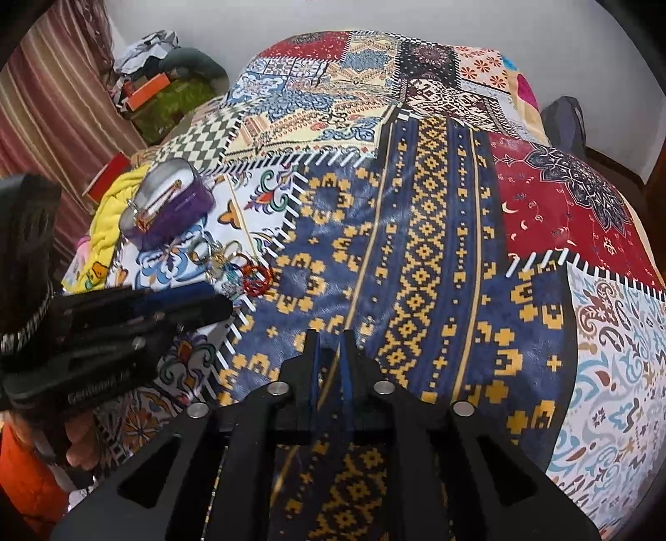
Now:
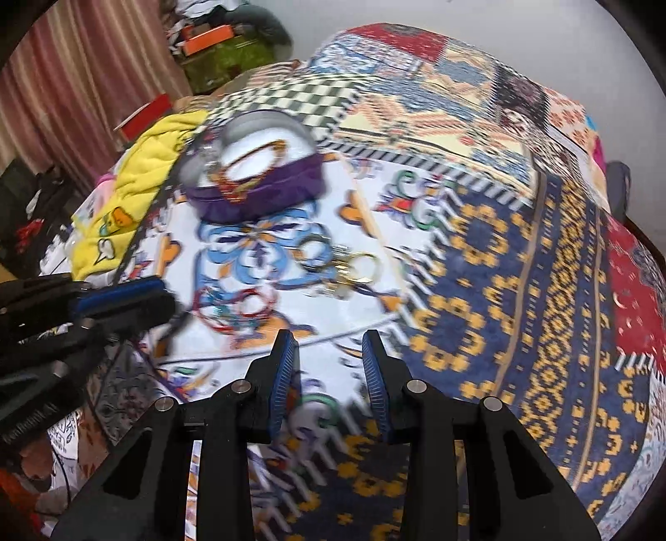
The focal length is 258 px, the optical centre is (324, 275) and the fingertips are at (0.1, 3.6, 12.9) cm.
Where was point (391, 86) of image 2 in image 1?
[267, 103]
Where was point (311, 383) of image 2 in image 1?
[200, 337]
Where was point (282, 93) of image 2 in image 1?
[189, 139]
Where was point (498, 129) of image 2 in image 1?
[368, 102]
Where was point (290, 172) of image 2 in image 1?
[176, 202]
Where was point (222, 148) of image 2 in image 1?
[147, 197]
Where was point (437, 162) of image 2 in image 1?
[286, 155]
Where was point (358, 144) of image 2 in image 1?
[237, 162]
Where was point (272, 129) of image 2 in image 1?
[176, 172]
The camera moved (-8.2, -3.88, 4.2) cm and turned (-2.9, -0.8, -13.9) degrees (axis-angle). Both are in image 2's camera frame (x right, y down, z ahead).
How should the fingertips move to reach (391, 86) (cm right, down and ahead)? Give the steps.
Match in image 1: (267, 103)
Lens distortion: too large to triangulate
Depth ≈ 20.5 cm
Right of the camera ≈ 6.8 cm
Down from the camera ≈ -19.3 cm
From the fingertips = (right, down, depth) − fingertips = (6.8, -19.3, 20.5) − (0.1, 3.6, 12.9) = (6.7, -22.9, 7.6) cm
Would closing now pinch that exact spot? no
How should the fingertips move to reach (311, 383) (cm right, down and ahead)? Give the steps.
Match in image 1: (200, 337)
Lens distortion: too large to triangulate
Depth ≈ 11.5 cm
Right of the camera ≈ -0.6 cm
Down from the camera ≈ 5.2 cm
From the fingertips = (right, down, depth) − fingertips = (-0.6, 5.2, 11.5) − (0.1, 3.6, 12.9) = (-0.7, 1.6, -1.4) cm
Would closing now pinch that exact spot? maybe
